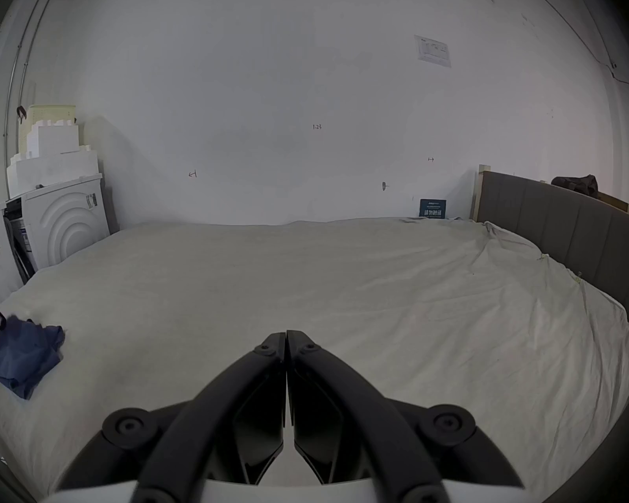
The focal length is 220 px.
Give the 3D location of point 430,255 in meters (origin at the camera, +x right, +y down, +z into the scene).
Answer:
(0.389, 0.016, 0.692)

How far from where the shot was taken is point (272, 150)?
3.221 feet

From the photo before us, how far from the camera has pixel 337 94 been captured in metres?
0.890

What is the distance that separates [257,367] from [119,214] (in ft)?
5.155

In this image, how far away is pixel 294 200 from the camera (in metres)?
1.085

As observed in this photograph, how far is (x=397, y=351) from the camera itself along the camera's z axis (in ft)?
1.166

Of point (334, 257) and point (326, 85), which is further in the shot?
point (326, 85)

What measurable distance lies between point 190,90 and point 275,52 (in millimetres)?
473

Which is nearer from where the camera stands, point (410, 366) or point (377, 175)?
point (410, 366)

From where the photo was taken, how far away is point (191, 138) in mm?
920

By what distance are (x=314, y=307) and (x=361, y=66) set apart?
1106 millimetres

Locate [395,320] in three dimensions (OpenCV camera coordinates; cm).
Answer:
(16.5, 14.0, 42.6)

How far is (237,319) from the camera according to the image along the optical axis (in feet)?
1.375

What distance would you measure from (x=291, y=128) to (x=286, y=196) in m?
0.335

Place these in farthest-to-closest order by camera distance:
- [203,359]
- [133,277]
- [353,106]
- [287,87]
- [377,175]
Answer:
[377,175] > [353,106] > [287,87] > [133,277] > [203,359]

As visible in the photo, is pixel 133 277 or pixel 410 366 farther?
pixel 133 277

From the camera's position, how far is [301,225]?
1013 millimetres

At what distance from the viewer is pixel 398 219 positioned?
1093 mm

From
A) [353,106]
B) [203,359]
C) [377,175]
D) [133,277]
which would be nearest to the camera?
[203,359]

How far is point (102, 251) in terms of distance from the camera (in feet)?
2.119

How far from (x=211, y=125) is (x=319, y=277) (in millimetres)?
916

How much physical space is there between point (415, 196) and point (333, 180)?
1.515 feet

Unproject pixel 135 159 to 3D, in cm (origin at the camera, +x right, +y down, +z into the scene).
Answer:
(-101.5, -52.0, 92.1)
